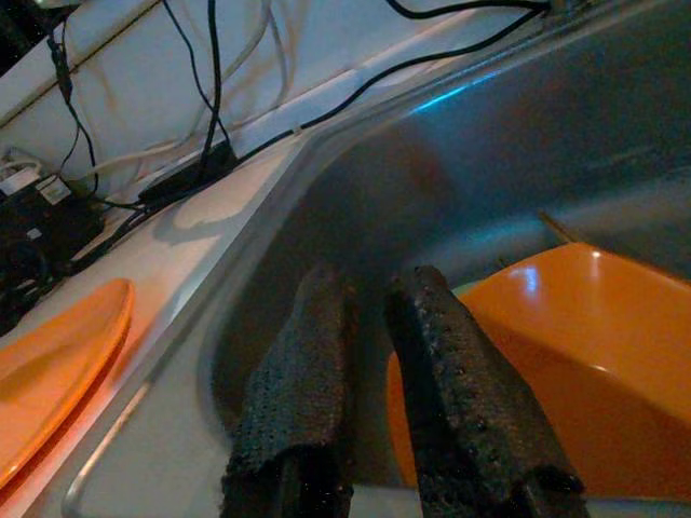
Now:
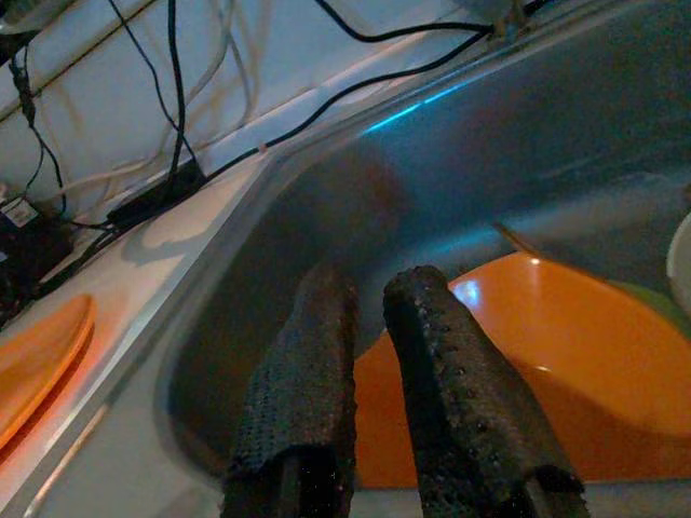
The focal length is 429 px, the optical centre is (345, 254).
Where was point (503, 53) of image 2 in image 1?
[559, 32]
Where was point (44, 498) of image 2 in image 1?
[87, 476]
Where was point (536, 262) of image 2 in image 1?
[592, 253]
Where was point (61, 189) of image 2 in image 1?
[93, 168]
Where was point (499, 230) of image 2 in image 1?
[545, 220]
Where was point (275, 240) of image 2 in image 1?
[314, 222]
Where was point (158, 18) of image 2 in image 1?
out of view
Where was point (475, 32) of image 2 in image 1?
[529, 10]
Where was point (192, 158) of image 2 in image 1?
[226, 139]
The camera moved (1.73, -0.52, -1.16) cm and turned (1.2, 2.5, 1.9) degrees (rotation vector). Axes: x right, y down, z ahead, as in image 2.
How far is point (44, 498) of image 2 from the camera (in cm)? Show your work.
In image 1: (87, 476)
Lens distortion: small
Corrected for the turn = (87, 476) rotated by (-1.2, -2.5, -1.9) degrees = (66, 503)
Parallax in x = 66 - 44 = 22 px
Pixels from centre = 66 - 345 = -279 px
Depth = (focal length * move right - pixels from centre * move ahead) / parallax = (429 * 1.73 - (-279) * (-1.16)) / 22 = (742.17 - 323.64) / 22 = 418.53 / 22 = 19.0 cm
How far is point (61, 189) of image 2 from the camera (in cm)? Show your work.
In image 1: (93, 168)
Lens distortion: small
Corrected for the turn = (93, 168) rotated by (-1.2, -2.5, -1.9) degrees = (66, 184)
Parallax in x = 66 - 61 = 5 px, too small to triangulate
Depth by eye: about 63.9 cm
